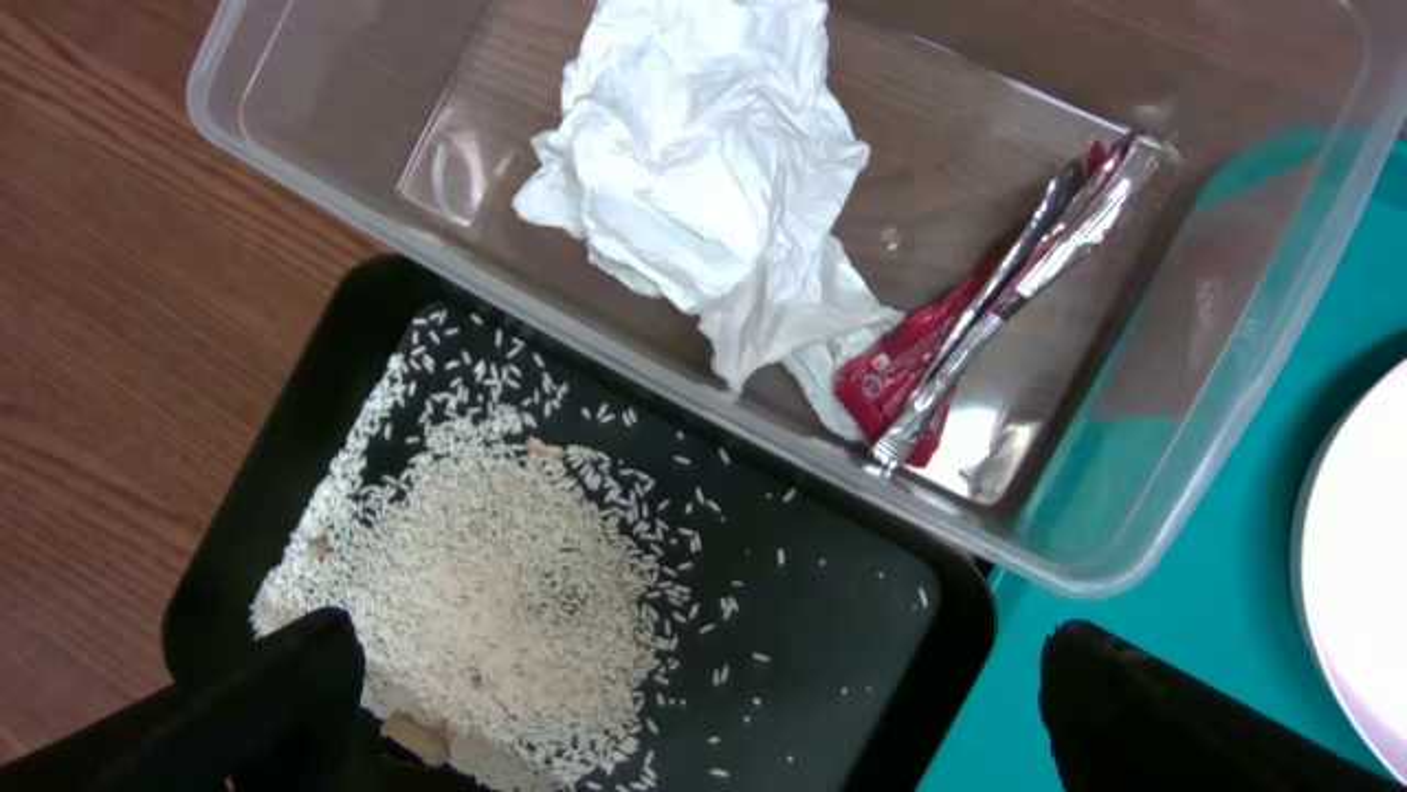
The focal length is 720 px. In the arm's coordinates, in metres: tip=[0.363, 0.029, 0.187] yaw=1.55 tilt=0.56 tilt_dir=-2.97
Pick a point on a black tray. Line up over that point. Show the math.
Black tray: at (847, 606)
Where the gripper would land: (759, 530)
Gap right in the picture ≈ 0.035 m
Gap up in the picture ≈ -0.028 m
Picture right, in the arm's axes = (cos(yaw), sin(yaw)) = (cos(1.55), sin(1.55)) = (0.021, 1.000)
Picture up, in the arm's axes = (-sin(yaw), cos(yaw)) = (-1.000, 0.021)
Move = gap right × picture right + gap up × picture up = 0.035 × (0.021, 1.000) + (-0.028) × (-1.000, 0.021) = (0.029, 0.034) m
Goal = tip + move = (0.363, 0.029) + (0.029, 0.034) = (0.392, 0.063) m
Length of the move = √(0.029² + 0.034²) = 0.045 m
Lined up before moving (within 0.02 m)? 0.045 ≥ 0.02, so no
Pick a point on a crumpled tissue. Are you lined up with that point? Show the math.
Crumpled tissue: at (704, 177)
Where the gripper would land: (759, 530)
Gap right in the picture ≈ -0.020 m
Gap up in the picture ≈ 0.133 m
Picture right, in the arm's axes = (cos(yaw), sin(yaw)) = (cos(1.55), sin(1.55)) = (0.021, 1.000)
Picture up, in the arm's axes = (-sin(yaw), cos(yaw)) = (-1.000, 0.021)
Move = gap right × picture right + gap up × picture up = -0.020 × (0.021, 1.000) + 0.133 × (-1.000, 0.021) = (-0.133, -0.017) m
Goal = tip + move = (0.363, 0.029) + (-0.133, -0.017) = (0.230, 0.012) m
Length of the move = √((-0.133)² + (-0.017)²) = 0.134 m
Lined up (within 0.02 m)? 0.134 ≥ 0.02, so no
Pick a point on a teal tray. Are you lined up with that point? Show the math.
Teal tray: at (1368, 289)
Where the gripper would land: (759, 530)
Gap right in the picture ≈ 0.224 m
Gap up in the picture ≈ 0.093 m
Picture right, in the arm's axes = (cos(yaw), sin(yaw)) = (cos(1.55), sin(1.55)) = (0.021, 1.000)
Picture up, in the arm's axes = (-sin(yaw), cos(yaw)) = (-1.000, 0.021)
Move = gap right × picture right + gap up × picture up = 0.224 × (0.021, 1.000) + 0.093 × (-1.000, 0.021) = (-0.088, 0.226) m
Goal = tip + move = (0.363, 0.029) + (-0.088, 0.226) = (0.275, 0.255) m
Length of the move = √((-0.088)² + 0.226²) = 0.243 m
Lined up (within 0.02 m)? 0.243 ≥ 0.02, so no
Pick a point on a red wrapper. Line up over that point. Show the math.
Red wrapper: at (979, 320)
Where the gripper would land: (759, 530)
Gap right in the picture ≈ 0.075 m
Gap up in the picture ≈ 0.076 m
Picture right, in the arm's axes = (cos(yaw), sin(yaw)) = (cos(1.55), sin(1.55)) = (0.021, 1.000)
Picture up, in the arm's axes = (-sin(yaw), cos(yaw)) = (-1.000, 0.021)
Move = gap right × picture right + gap up × picture up = 0.075 × (0.021, 1.000) + 0.076 × (-1.000, 0.021) = (-0.074, 0.077) m
Goal = tip + move = (0.363, 0.029) + (-0.074, 0.077) = (0.289, 0.106) m
Length of the move = √((-0.074)² + 0.077²) = 0.107 m
Lined up before moving (within 0.02 m)? 0.107 ≥ 0.02, so no
